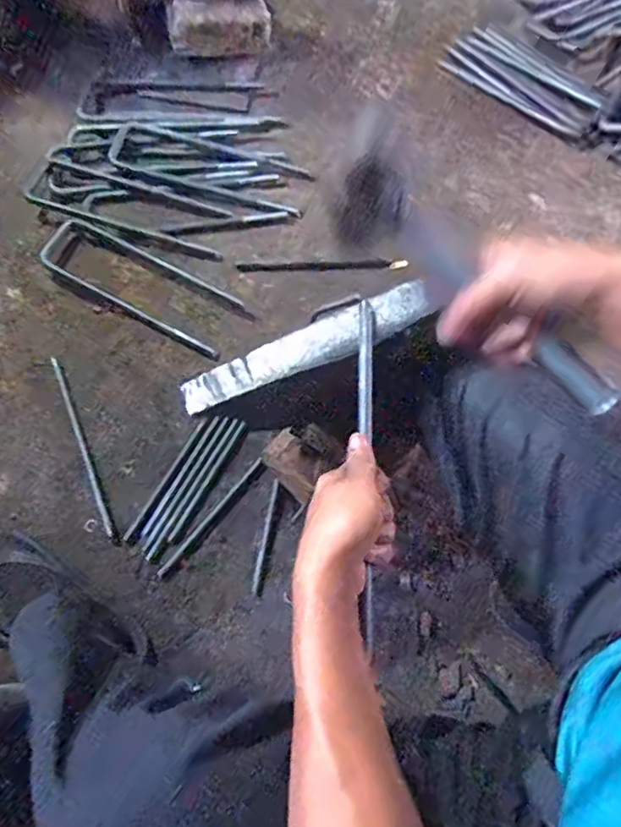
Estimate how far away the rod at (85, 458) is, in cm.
81.2
